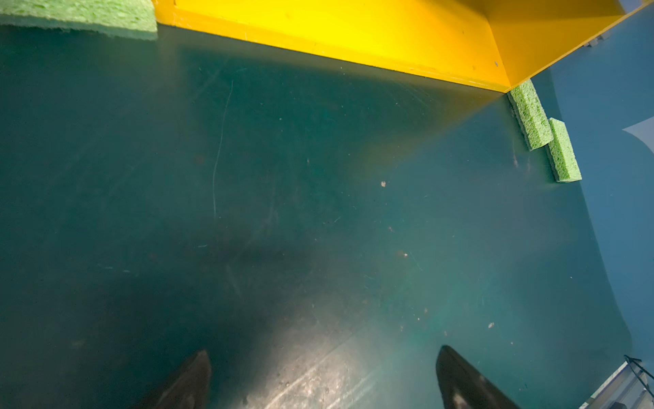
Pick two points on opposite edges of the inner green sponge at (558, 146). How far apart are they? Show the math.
Physical size: about 11.3 cm
Endpoints: (549, 118), (569, 181)
Size in the image = sqrt((569 - 549)^2 + (181 - 118)^2) = 66 px
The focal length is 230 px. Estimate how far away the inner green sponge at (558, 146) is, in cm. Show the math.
Depth = focal length * physical size / size in the image = 230 * 11.3 / 66 = 39.4 cm
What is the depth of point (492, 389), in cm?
7.3
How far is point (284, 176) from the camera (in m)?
0.159
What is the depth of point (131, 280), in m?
0.110
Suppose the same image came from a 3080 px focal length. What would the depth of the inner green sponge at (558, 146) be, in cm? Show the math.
Depth = focal length * physical size / size in the image = 3080 * 11.3 / 66 = 527.3 cm
